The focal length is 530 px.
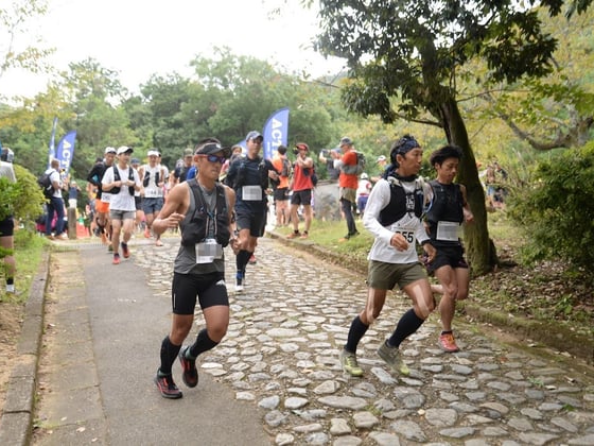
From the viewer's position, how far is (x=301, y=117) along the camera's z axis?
41881 millimetres

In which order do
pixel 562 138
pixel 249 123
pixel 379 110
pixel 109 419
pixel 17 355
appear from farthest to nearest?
pixel 249 123, pixel 562 138, pixel 379 110, pixel 17 355, pixel 109 419

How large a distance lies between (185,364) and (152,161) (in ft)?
27.0

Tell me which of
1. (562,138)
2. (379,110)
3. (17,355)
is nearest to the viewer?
(17,355)

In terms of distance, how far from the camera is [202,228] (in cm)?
396

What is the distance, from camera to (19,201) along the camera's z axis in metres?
10.2

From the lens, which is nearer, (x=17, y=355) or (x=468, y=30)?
(x=17, y=355)

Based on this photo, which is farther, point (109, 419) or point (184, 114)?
point (184, 114)

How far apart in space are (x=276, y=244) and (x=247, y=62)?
115ft

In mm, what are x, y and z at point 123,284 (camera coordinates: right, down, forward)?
(-2714, 954, 8231)

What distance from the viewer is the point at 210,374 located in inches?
180

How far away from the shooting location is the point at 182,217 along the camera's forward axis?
384 centimetres

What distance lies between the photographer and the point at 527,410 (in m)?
3.81

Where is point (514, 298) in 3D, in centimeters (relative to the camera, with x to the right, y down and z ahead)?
(266, 92, 646)

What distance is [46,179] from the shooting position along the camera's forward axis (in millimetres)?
13506

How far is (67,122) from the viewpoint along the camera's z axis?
39.7m

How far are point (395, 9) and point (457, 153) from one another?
2.38 m

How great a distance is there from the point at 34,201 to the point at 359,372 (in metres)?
8.58

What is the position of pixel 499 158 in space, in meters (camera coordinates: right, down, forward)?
(5.15, -1.64, 13.51)

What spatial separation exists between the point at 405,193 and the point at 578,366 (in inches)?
89.1

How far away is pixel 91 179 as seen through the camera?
10.8 metres

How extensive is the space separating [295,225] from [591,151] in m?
7.68

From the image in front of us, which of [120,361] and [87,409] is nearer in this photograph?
[87,409]
